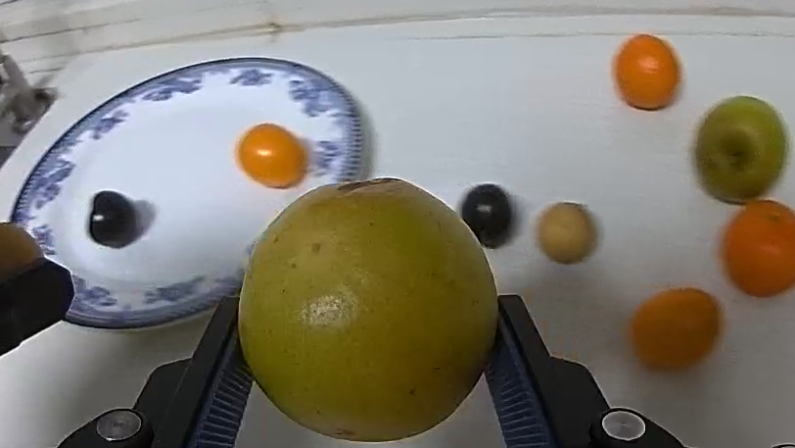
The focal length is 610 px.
**8 cm of clearance, enough for the green fruit at pixel column 368, row 293?
(A) Yes
(B) No**
(A) Yes

**Along the viewing direction, how far away is the tap at pixel column 15, row 98?
(A) 82 cm
(B) 45 cm**
(B) 45 cm

**Not the pixel distance, the real one: how far is the green fruit at pixel column 368, row 293 from the orange at pixel column 765, row 249?
(A) 10 cm
(B) 72 cm
(C) 19 cm
(D) 37 cm**
(C) 19 cm

**Please report the distance between the lens and the orange at pixel column 765, row 249.
(A) 66 cm
(B) 36 cm
(C) 20 cm**
(C) 20 cm

